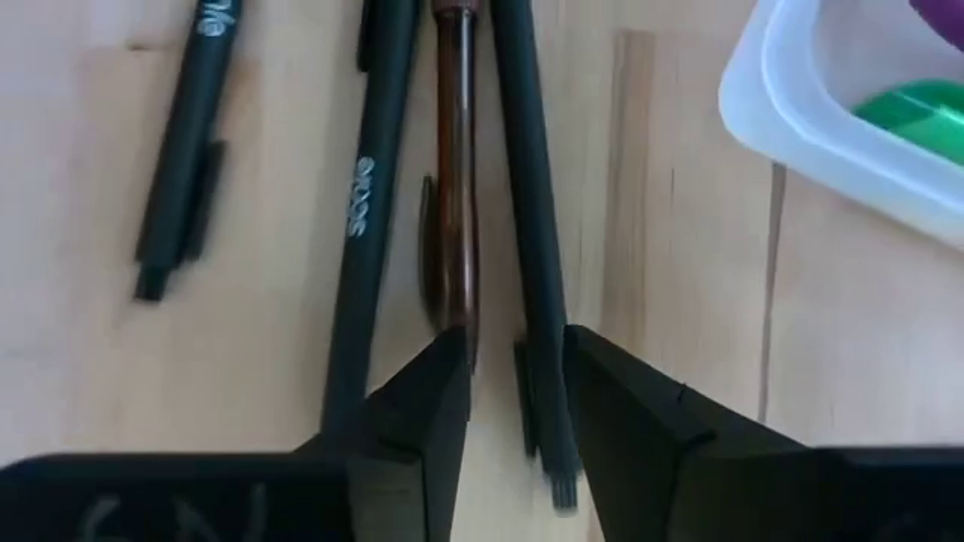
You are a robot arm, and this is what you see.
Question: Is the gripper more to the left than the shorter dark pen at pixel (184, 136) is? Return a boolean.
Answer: False

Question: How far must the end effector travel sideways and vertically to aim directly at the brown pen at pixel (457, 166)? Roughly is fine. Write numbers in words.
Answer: Left two centimetres / up four centimetres.

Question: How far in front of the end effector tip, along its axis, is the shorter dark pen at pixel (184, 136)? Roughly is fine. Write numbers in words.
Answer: Two centimetres.

